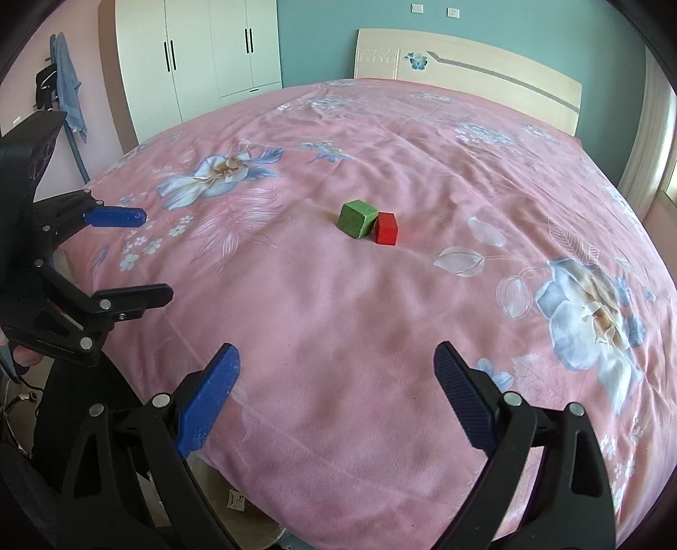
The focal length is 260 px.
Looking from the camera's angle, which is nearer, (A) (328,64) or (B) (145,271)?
(B) (145,271)

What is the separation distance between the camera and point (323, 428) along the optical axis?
14.3 centimetres

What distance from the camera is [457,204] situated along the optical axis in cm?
31.0

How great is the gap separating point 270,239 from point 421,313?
165 mm

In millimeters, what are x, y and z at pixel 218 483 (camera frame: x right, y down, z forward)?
(-95, 168, 146)

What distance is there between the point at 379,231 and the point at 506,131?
0.905 metres

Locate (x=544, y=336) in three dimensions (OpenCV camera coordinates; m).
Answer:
(0.185, 0.052, 0.170)

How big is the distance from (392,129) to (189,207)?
0.496 m

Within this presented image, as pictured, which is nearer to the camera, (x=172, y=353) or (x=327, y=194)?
(x=172, y=353)

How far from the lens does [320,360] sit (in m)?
0.177

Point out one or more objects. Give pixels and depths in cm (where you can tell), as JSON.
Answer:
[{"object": "cream headboard", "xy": [465, 55]}, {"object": "red cube", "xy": [386, 228], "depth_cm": 25.8}, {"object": "trash bin", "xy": [250, 518]}, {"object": "rack", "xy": [75, 150]}, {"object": "green cube", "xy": [356, 219], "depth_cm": 26.3}]

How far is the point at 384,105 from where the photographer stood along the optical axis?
799mm

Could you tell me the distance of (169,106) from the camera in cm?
131.7

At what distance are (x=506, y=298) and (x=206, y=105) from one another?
2328mm

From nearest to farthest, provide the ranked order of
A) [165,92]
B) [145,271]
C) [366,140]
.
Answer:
[145,271] → [366,140] → [165,92]

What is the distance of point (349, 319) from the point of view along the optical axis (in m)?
0.201

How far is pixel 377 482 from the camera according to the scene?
0.118m

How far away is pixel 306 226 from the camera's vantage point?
0.913 feet
